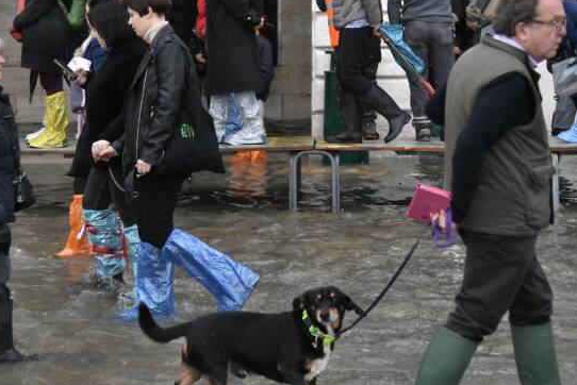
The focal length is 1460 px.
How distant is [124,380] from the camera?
678 centimetres

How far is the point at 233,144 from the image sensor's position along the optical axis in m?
11.9

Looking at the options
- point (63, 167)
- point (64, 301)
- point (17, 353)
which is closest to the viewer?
point (17, 353)

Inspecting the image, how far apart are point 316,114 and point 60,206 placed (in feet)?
12.9

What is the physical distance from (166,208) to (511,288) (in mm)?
2446

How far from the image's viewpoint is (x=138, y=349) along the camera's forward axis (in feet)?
24.2

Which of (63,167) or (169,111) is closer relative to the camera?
(169,111)

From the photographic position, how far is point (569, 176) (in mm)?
13896

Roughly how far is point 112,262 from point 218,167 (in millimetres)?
1312

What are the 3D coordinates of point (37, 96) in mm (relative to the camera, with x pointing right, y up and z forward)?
(-3256, 1250, 18854)

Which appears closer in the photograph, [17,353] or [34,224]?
[17,353]

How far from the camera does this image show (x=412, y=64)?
39.4 ft

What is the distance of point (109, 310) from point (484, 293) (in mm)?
3118

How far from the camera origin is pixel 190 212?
38.4ft

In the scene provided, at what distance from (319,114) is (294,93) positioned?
3478 millimetres

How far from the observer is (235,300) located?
757 cm

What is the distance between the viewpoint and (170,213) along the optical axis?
7722 mm

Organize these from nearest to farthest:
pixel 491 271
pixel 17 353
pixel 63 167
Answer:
pixel 491 271
pixel 17 353
pixel 63 167

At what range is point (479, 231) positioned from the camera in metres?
5.72

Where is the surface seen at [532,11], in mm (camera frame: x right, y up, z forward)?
(966, 717, 5763)

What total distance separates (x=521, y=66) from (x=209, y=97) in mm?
6768

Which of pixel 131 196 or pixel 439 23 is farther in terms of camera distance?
pixel 439 23

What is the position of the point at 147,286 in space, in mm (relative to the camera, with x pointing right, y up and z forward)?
(-756, -505, 7820)
